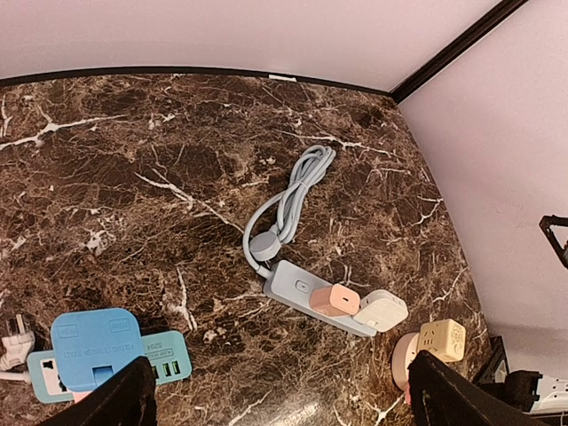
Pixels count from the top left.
### Which side of the light-blue power strip @ x=166, y=354 is the inner side, facing the white adapter @ x=383, y=311, in the image, left or right?
a) right
b) left
a

### In a mirror-image copy of this photo, is the white adapter @ x=383, y=311 to the left or right of the light-blue power strip @ x=166, y=354?
a) right
b) left
b

